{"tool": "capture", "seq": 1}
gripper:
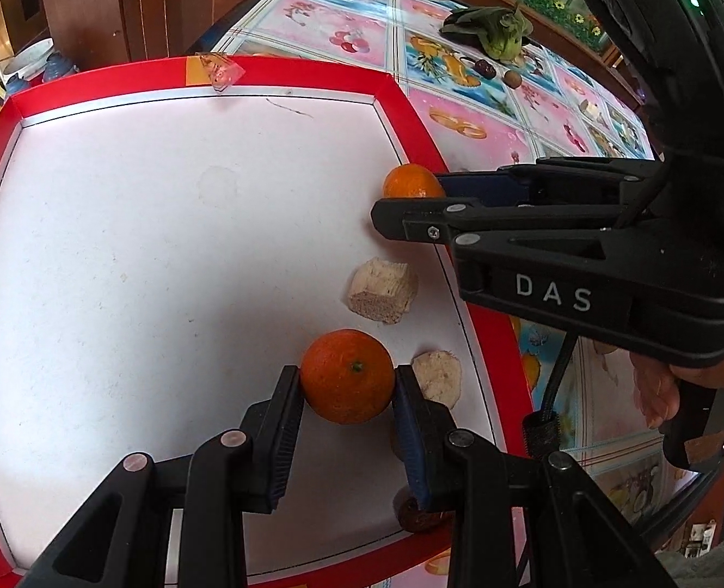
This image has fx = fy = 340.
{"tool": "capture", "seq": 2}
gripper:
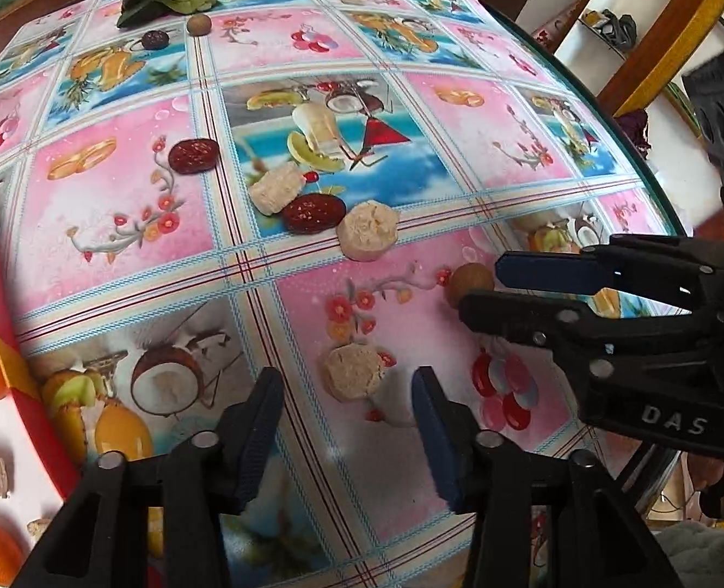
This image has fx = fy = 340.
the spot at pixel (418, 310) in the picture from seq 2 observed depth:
157 millimetres
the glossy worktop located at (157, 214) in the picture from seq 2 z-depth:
142 millimetres
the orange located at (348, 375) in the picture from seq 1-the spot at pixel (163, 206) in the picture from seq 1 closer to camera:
The orange located at (348, 375) in the picture from seq 1
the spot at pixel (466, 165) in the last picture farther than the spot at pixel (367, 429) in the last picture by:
75 millimetres
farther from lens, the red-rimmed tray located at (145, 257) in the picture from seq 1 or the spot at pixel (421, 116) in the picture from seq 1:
The spot at pixel (421, 116) in the picture from seq 1
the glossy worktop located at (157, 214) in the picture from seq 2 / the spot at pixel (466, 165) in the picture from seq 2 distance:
191 millimetres
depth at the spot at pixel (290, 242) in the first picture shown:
150 millimetres
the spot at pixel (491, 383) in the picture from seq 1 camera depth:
155 millimetres
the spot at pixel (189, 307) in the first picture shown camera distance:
123 millimetres
